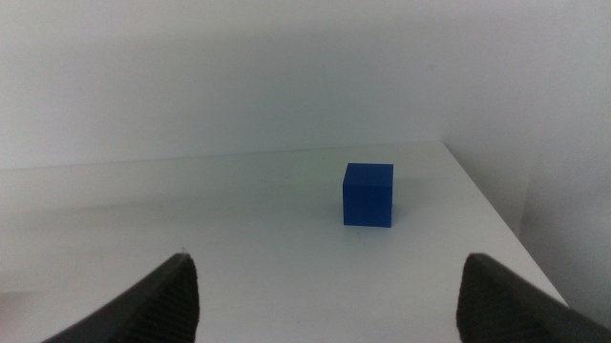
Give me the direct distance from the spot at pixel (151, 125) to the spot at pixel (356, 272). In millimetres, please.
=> Close to 393 millimetres.
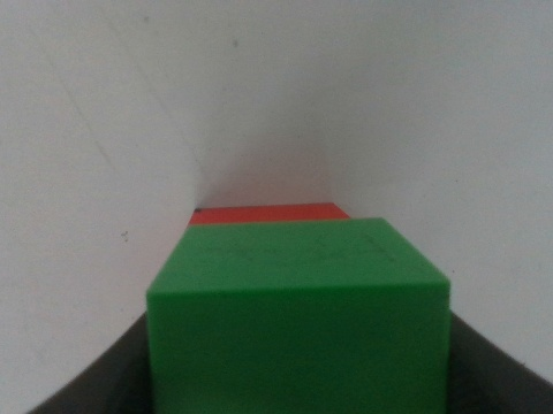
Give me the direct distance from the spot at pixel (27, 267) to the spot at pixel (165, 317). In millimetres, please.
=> Close to 108 millimetres.
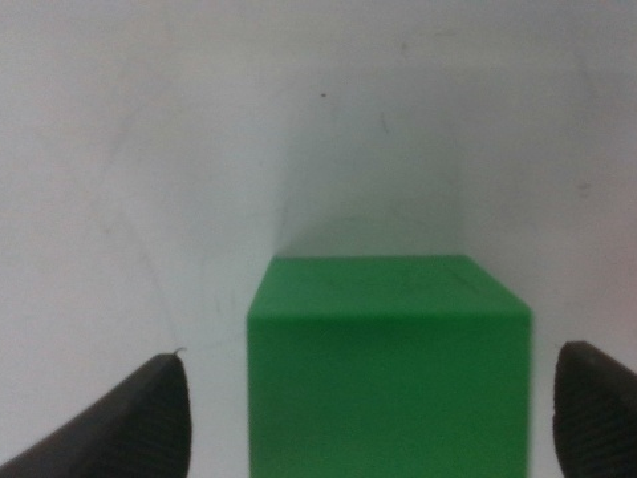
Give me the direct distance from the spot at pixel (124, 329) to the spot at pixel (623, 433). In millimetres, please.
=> Close to 115 millimetres.
